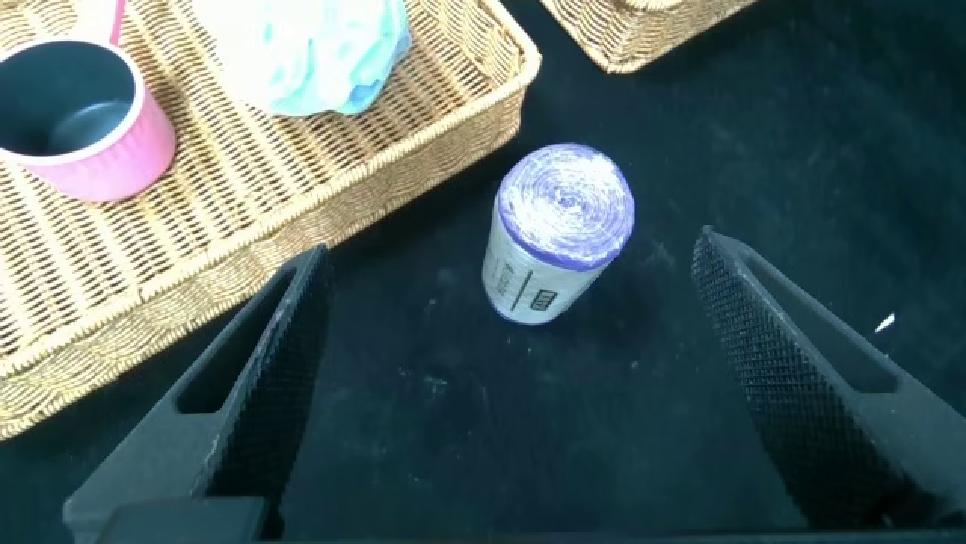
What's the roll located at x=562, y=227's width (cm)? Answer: Width-wise, the roll located at x=562, y=227 comes in at 6.1 cm.
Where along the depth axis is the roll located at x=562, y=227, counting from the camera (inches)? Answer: The distance between the lens and the roll located at x=562, y=227 is 8.7 in.
